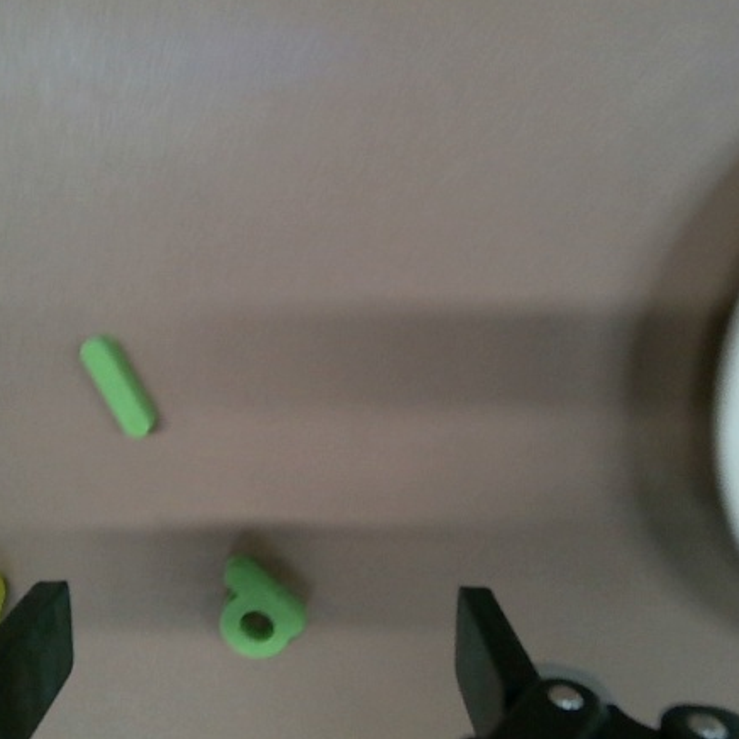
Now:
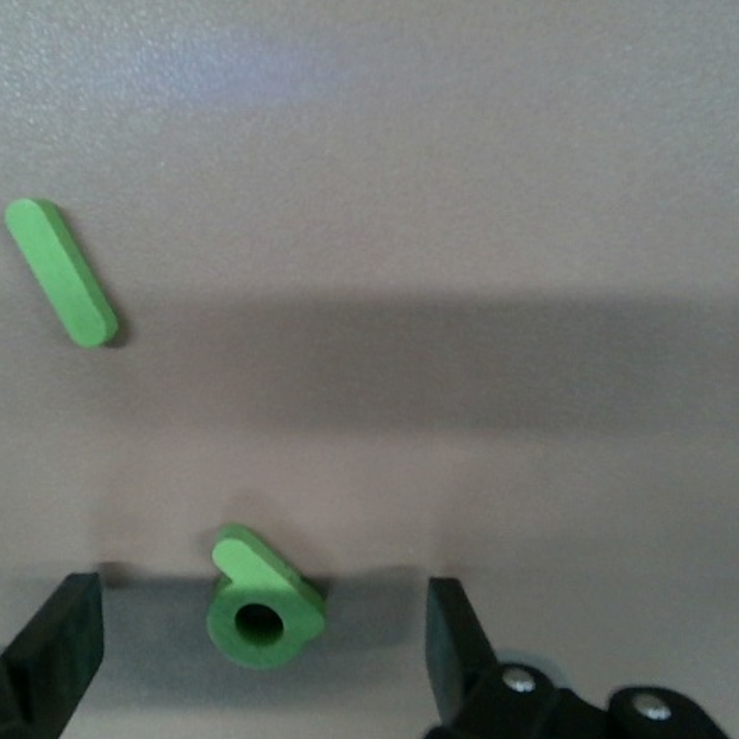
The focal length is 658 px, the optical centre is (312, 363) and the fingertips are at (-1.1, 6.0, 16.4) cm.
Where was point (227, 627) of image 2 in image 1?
[235, 628]
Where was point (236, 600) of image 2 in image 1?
[240, 609]
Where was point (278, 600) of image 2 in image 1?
[271, 608]
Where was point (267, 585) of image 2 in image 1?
[263, 597]
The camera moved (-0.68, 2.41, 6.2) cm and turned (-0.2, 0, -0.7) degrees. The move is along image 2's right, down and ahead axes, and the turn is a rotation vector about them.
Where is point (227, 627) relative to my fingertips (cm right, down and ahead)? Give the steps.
In image 1: (235, 628)
Lens distortion: small
Corrected for the turn = (235, 628) rotated by (0.2, 0, 0.7) degrees = (232, 624)
Shift in x = 232 - 227 = 5 px, too small to triangulate
Estimated depth ≈ 15.2 cm
Right of the camera = (x - centre x) * depth / focal length = (227 - 312) * 15.2 / 658 = -2.0 cm
Down from the camera = (y - centre y) * depth / focal length = (627 - 363) * 15.2 / 658 = 6.1 cm
From the fingertips = (right, down, depth) - fingertips = (-2.0, 6.1, 15.2) - (-1.1, 6.0, 16.4) = (-0.9, 0.1, -1.2) cm
Would closing now pinch that exact spot? yes
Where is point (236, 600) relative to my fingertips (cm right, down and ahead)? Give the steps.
In image 1: (240, 609)
Lens distortion: small
Corrected for the turn = (240, 609) rotated by (0.2, 0, 0.7) degrees = (237, 605)
Shift in y = 605 - 600 = 5 px, too small to triangulate
Estimated depth ≈ 15.0 cm
Right of the camera = (x - centre x) * depth / focal length = (236 - 312) * 15.0 / 658 = -1.7 cm
Down from the camera = (y - centre y) * depth / focal length = (600 - 363) * 15.0 / 658 = 5.4 cm
From the fingertips = (right, down, depth) - fingertips = (-1.7, 5.4, 15.0) - (-1.1, 6.0, 16.4) = (-0.6, -0.6, -1.4) cm
Would closing now pinch that exact spot? yes
